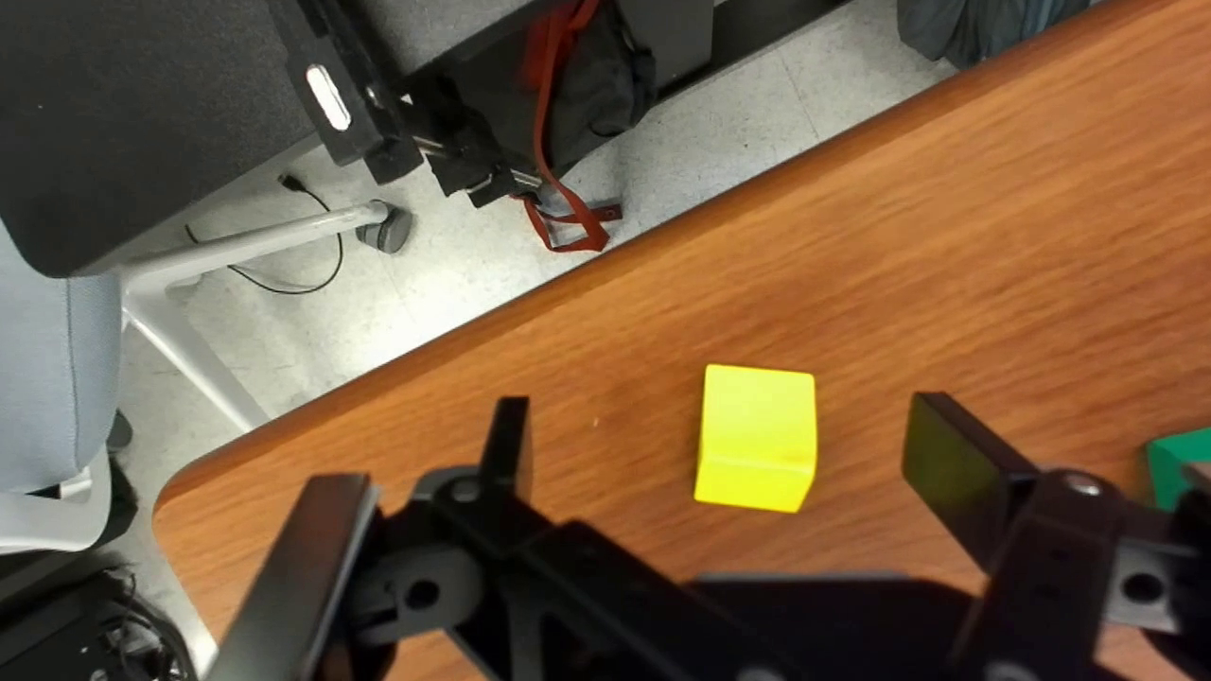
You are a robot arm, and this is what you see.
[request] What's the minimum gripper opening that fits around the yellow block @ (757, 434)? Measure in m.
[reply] 0.030 m.
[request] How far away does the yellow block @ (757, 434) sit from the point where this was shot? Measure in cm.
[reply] 18.1 cm.
